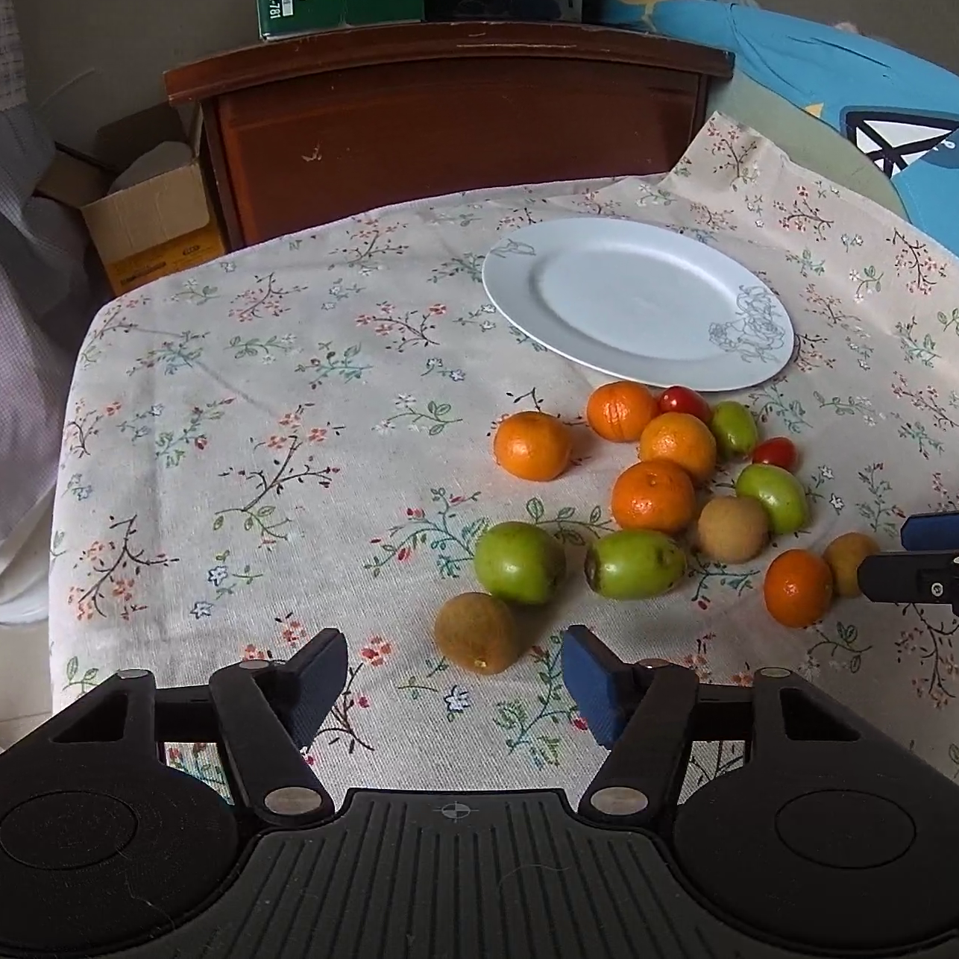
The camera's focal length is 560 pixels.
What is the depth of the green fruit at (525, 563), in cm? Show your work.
Physical size ≈ 3.3 cm
Opposite edges: (474, 551), (564, 573)
Size in the image = √((564 - 474)² + (573 - 551)²) = 93 px
Distance = focal length × physical size / size in the image = 560 × 3.3 / 93 = 19.9 cm
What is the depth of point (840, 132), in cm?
29.5
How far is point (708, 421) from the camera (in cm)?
24.6
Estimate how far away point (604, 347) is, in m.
0.29
